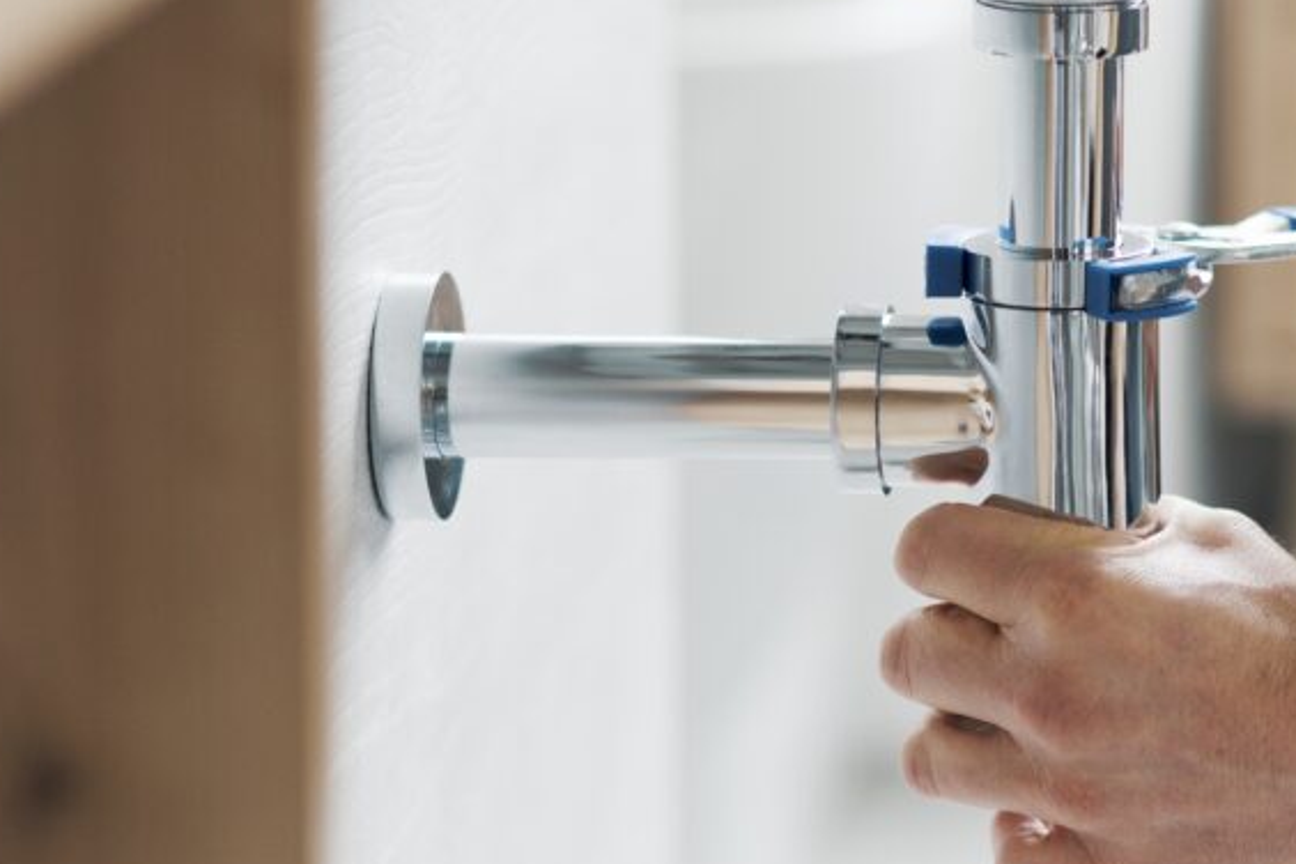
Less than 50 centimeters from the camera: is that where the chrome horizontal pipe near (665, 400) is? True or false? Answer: False.
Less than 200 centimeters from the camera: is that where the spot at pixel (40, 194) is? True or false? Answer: True.
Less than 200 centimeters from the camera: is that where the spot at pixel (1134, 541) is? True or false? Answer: True.
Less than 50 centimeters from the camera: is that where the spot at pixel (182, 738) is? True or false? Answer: False.
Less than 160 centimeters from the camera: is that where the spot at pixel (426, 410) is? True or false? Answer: True.
